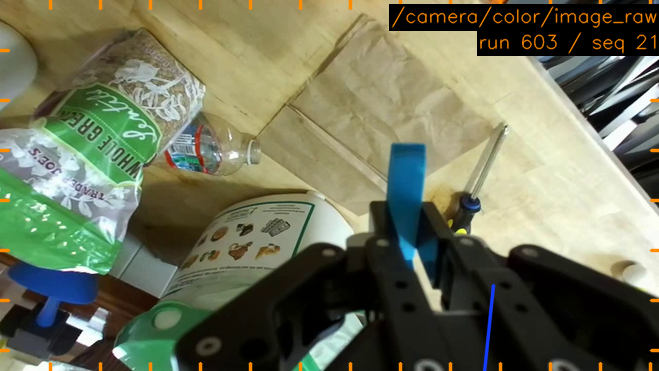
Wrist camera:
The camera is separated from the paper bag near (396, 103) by 35.0 centimetres.
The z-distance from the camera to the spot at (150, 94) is 31.0 centimetres.
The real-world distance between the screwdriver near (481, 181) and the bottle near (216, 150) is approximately 27.5 centimetres.
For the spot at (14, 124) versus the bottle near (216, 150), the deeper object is the spot at (14, 124).
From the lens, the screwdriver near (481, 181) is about 39.3 centimetres away.
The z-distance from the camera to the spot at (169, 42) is 34.9 centimetres.
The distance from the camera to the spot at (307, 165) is 42.5 centimetres.
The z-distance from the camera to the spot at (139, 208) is 55.3 centimetres.
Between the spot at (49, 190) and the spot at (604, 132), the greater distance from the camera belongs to the spot at (604, 132).
